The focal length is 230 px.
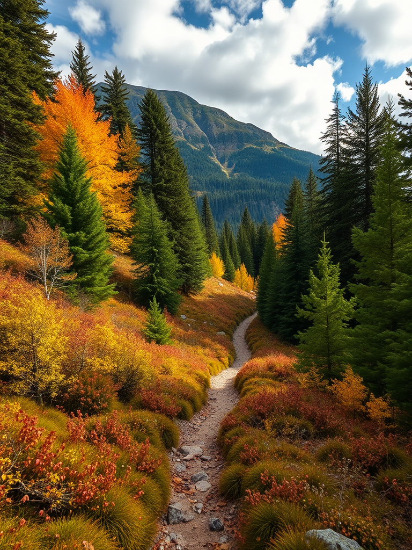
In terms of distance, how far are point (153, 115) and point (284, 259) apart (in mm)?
23081

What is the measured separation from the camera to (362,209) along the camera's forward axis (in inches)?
723

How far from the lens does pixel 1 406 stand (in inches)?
172

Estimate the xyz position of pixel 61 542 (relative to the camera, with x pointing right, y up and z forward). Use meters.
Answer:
(-1.84, -3.41, 2.90)

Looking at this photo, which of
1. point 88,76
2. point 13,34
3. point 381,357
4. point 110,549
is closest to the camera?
point 110,549

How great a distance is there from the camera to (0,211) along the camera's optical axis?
1623cm

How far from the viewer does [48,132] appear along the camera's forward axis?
19.3m

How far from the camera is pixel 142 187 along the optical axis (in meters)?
28.2

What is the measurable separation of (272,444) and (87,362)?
20.7 ft

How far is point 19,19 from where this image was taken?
18.3 metres

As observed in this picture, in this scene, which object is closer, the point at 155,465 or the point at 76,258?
the point at 155,465

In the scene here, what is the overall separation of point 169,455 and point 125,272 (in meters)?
20.7

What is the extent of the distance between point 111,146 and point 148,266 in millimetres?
12330

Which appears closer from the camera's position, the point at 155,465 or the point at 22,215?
the point at 155,465

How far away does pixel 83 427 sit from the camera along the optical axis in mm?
4980

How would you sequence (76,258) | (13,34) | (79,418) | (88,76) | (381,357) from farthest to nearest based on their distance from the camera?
(88,76), (13,34), (76,258), (381,357), (79,418)

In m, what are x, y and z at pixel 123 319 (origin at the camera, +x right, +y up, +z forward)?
(-5.79, -3.15, 15.91)

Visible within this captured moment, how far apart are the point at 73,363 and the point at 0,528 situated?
521 cm

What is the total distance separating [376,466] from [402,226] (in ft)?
28.5

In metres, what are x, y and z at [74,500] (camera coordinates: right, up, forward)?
(-2.05, -3.51, 3.52)

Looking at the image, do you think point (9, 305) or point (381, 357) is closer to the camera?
point (9, 305)

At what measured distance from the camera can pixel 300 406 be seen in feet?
27.8

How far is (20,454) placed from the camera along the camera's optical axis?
3.52 meters
